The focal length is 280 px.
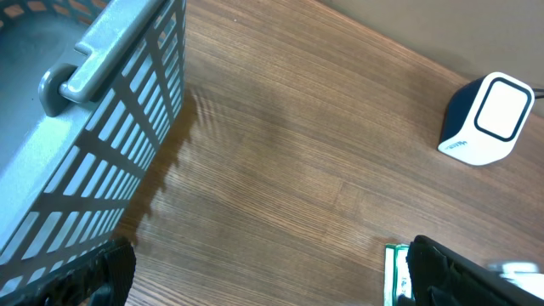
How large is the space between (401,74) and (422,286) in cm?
46.7

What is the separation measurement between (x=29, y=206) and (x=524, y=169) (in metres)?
0.662

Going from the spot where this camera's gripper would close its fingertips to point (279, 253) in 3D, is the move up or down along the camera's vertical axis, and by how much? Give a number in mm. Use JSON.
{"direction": "down", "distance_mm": 102}

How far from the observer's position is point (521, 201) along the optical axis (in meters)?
0.469

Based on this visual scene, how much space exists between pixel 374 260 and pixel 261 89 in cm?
30.3

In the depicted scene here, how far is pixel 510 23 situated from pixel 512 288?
0.492m

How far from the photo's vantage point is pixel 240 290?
1.166 feet

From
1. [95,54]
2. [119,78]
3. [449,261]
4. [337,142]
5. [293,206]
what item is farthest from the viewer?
[337,142]

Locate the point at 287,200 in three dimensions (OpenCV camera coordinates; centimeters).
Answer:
(2.1, 6.6, 39.3)

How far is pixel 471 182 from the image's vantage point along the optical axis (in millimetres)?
458

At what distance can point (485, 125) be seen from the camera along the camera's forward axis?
0.404 meters

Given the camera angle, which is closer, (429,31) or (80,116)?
(80,116)

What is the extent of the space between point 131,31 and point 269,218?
306 millimetres

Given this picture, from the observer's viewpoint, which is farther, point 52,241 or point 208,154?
point 208,154

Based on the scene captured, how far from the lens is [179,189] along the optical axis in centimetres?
36.7

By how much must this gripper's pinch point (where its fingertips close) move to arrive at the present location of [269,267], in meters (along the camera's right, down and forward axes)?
(-0.003, 0.118, 0.273)

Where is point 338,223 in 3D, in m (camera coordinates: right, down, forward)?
(0.096, 0.100, 0.400)

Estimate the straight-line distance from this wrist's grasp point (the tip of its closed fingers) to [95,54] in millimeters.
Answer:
101

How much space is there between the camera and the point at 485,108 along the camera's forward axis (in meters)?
0.402

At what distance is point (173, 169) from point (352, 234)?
268 millimetres

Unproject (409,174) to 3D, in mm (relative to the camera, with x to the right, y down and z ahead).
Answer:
(218, 33, 439)

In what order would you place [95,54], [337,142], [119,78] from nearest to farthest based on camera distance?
[95,54]
[119,78]
[337,142]

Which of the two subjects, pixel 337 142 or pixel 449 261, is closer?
pixel 449 261

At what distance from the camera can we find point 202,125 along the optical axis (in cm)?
39.3

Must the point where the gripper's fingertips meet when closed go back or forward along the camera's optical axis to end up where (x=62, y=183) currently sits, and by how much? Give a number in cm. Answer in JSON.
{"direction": "forward", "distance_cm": 3.5}

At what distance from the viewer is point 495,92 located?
40.2 centimetres

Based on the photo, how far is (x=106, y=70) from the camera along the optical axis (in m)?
0.110
